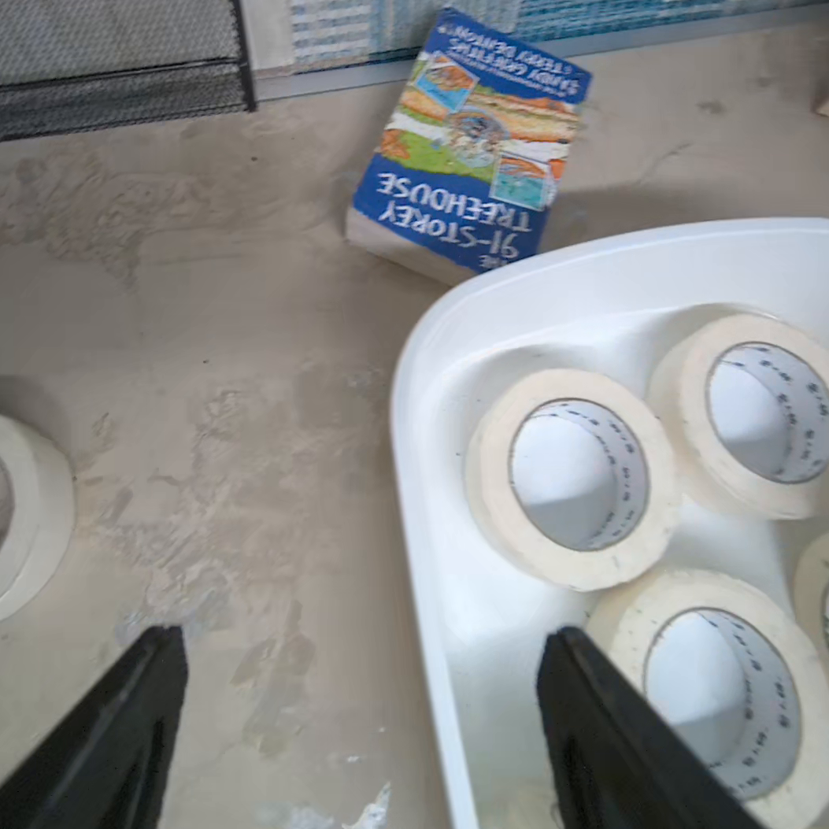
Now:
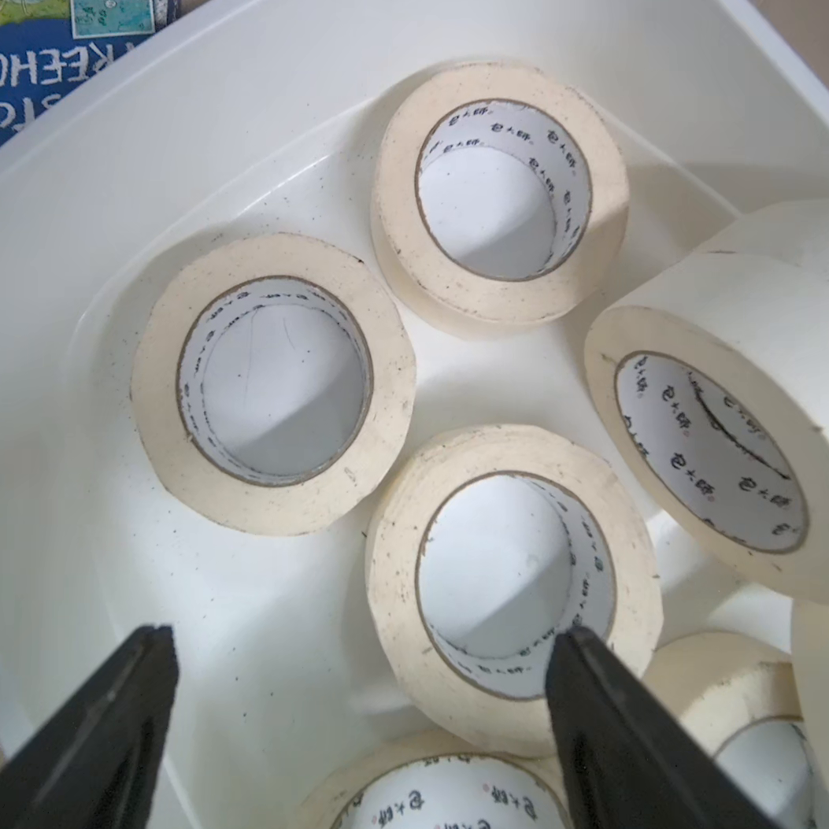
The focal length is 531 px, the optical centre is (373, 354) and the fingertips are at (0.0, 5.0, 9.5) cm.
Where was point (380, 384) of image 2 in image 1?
[652, 508]
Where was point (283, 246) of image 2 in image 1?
[606, 385]
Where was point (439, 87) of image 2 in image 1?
[739, 323]
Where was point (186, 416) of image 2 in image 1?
[512, 469]
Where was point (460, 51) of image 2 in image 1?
[754, 302]
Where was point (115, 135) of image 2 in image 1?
[545, 283]
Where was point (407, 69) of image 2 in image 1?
[710, 299]
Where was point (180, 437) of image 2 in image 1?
[504, 481]
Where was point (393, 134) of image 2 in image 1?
[698, 341]
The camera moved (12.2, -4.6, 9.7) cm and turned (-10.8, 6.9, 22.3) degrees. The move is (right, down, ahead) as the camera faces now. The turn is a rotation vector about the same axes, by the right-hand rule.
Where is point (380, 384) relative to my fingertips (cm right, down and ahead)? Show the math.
Same point in image 1: (652, 508)
Lens distortion: small
Without the rotation = (652, 508) rotated by (10.8, -6.9, -22.3) degrees = (588, 305)
Shift in x = 588 - 380 = 208 px
Pixels from centre = 588 - 373 = 215 px
Depth = (focal length * move right - pixels from centre * move ahead) / shift = (531 * 12.2 - 215 * 9.7) / 208 = (6478.2 - 2085.5) / 208 = 4392.7 / 208 = 21.1 cm
Right of the camera = (x - centre x) * depth / focal length = (380 - 373) * 21.1 / 531 = 0.3 cm
Down from the camera = (y - centre y) * depth / focal length = (384 - 354) * 21.1 / 531 = 1.2 cm
From the fingertips = (right, down, depth) - fingertips = (0.3, 1.2, 21.1) - (0.0, 5.0, 9.5) = (0.3, -3.8, 11.6) cm
Would the fingertips close on that exact spot? no
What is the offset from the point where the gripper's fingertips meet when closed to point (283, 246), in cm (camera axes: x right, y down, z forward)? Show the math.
Same point in image 1: (606, 385)
Lens distortion: small
Without the rotation = (606, 385) rotated by (10.8, -6.9, -22.3) degrees = (514, 211)
Shift in x = 514 - 283 = 231 px
Pixels from centre = 514 - 373 = 141 px
Depth = (focal length * move right - pixels from centre * move ahead) / shift = (531 * 12.2 - 141 * 9.7) / 231 = (6478.2 - 1367.7) / 231 = 5110.5 / 231 = 22.1 cm
Right of the camera ~ -3.7 cm
Down from the camera ~ -4.2 cm
From the fingertips = (right, down, depth) - fingertips = (-3.7, -4.2, 22.1) - (0.0, 5.0, 9.5) = (-3.7, -9.2, 12.6) cm
Would the fingertips close on that exact spot? no
